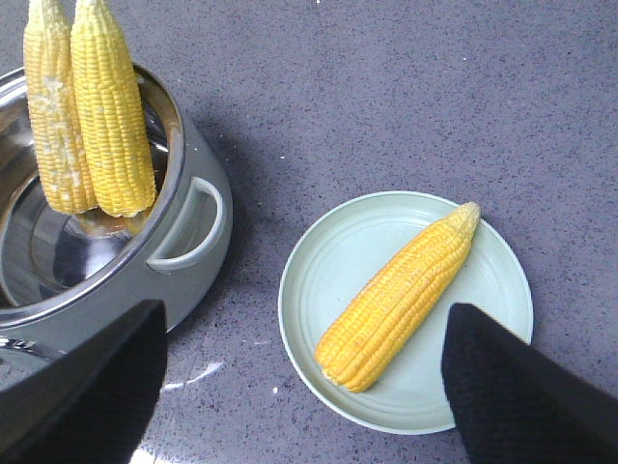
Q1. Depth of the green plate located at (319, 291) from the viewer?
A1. 413 millimeters.

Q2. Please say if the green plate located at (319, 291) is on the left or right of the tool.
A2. Right.

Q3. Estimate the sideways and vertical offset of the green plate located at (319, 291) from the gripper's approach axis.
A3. Right 12 millimeters; down 137 millimeters.

